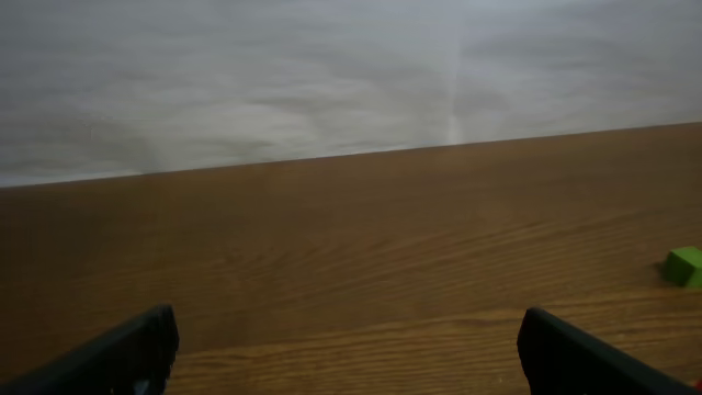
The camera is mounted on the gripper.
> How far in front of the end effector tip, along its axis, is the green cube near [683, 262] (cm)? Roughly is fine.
22 cm
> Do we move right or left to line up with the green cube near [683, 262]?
right
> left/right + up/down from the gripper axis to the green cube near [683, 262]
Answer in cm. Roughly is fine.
right by 30 cm, then down by 13 cm
